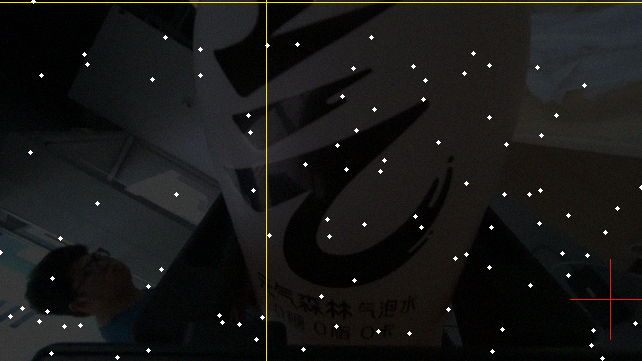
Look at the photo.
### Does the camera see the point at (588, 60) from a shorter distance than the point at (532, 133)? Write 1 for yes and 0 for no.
1

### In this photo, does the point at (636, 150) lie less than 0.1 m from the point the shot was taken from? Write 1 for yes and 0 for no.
0

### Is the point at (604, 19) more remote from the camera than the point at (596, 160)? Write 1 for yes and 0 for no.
0

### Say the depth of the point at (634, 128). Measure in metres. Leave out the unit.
0.258

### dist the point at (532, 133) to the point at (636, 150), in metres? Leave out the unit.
0.114

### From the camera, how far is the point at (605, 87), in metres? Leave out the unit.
0.268

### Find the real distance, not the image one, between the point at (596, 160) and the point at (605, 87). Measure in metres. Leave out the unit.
0.927

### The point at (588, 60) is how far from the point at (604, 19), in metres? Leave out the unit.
0.041

